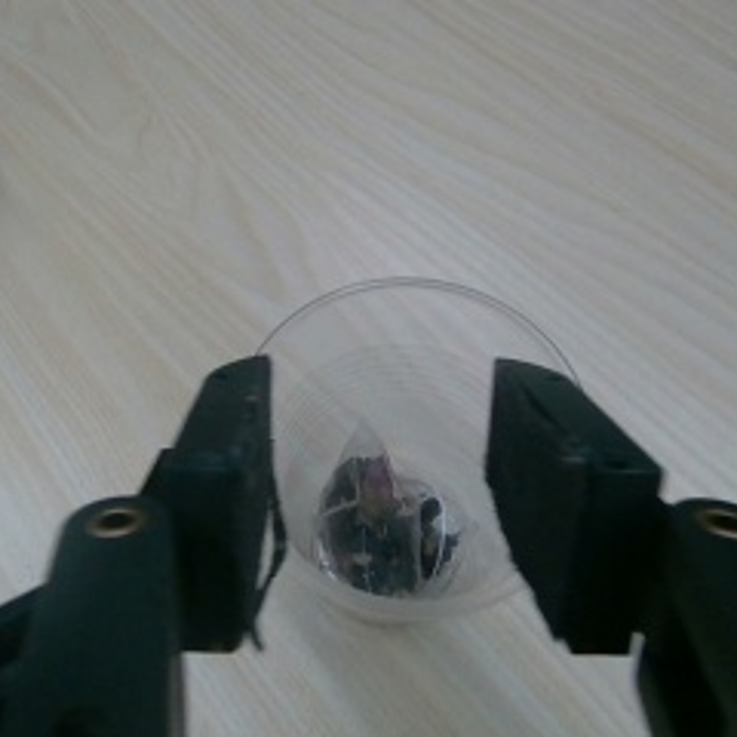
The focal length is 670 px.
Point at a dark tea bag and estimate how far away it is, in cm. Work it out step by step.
Position in the image: (382, 532)
Edge pixels: (324, 489), (456, 555)
Size in pixels = sqrt((456 - 324)**2 + (555 - 489)**2) = 148 px
True size ~ 4.6 cm
Depth = focal length * true size / size in pixels = 670 * 4.6 / 148 = 20.8 cm
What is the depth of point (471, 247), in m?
0.269
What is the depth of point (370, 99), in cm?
31.2
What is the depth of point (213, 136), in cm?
30.4
